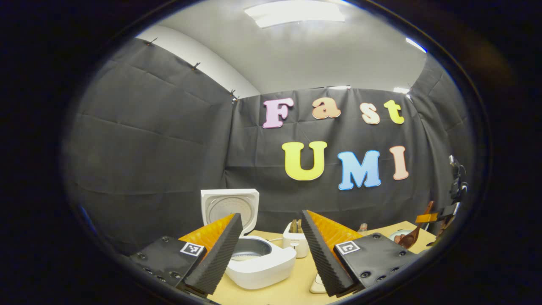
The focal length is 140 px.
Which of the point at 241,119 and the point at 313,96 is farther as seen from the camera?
the point at 241,119

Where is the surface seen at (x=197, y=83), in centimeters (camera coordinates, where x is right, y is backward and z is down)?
(-64.1, -89.7, -70.3)

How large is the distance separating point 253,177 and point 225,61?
2.731 meters

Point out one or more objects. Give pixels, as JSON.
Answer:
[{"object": "open cooker", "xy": [258, 260]}]

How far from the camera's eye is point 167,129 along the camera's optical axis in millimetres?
663

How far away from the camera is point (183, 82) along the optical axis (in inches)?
29.40

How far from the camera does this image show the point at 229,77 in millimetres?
2178

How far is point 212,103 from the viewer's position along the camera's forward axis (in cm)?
109.8

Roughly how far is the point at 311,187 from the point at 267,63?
8.746 feet

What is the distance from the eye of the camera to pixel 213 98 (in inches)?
43.45

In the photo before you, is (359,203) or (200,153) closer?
(359,203)

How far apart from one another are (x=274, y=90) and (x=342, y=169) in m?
2.938

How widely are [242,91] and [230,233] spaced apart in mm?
3011

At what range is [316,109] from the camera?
3.450ft

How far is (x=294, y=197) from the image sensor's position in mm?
931

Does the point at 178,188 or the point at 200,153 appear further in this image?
the point at 200,153

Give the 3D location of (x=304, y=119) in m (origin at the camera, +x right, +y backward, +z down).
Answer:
(0.274, -1.074, -0.329)

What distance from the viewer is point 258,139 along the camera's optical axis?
1.164 metres
